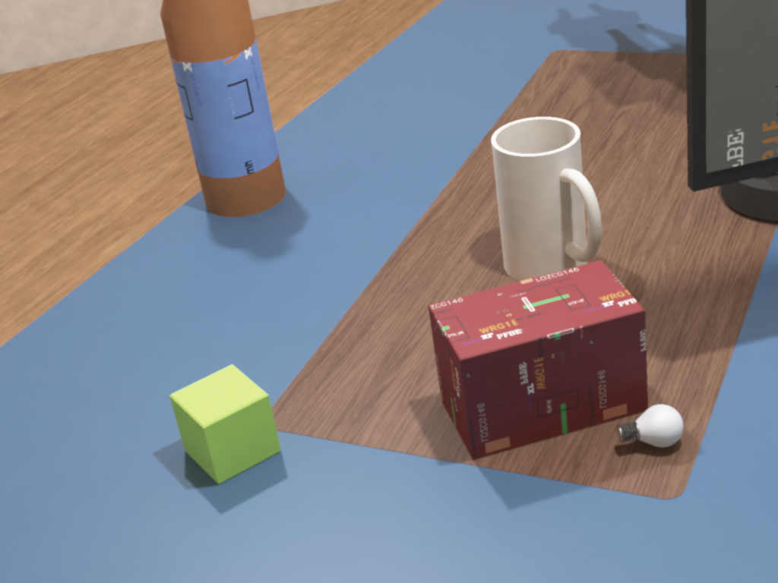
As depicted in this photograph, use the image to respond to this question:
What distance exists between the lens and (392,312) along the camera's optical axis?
98.1cm

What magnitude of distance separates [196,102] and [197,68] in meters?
0.032

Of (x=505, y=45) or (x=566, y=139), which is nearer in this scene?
(x=566, y=139)

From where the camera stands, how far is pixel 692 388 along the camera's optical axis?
0.851 m

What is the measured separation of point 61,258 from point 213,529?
245.6 cm

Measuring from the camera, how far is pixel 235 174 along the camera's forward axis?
1129 mm

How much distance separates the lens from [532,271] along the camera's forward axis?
982 mm

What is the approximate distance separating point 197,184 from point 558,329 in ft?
8.841

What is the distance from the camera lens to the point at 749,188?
1.011 m

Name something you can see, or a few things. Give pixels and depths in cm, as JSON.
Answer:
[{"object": "box", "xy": [540, 357], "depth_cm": 79.2}, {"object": "mug", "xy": [543, 198], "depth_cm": 94.5}]

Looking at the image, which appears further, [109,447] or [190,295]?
[190,295]

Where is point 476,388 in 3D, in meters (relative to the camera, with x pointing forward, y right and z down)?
(0.790, 0.055, 0.060)

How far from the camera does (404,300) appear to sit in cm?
99.3

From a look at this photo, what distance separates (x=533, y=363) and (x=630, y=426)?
74 mm

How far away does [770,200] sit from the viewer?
3.296 feet

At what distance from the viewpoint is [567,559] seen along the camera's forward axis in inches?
28.87

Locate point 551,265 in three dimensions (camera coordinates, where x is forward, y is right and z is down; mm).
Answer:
(976, 125, -20)

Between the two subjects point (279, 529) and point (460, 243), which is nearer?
point (279, 529)
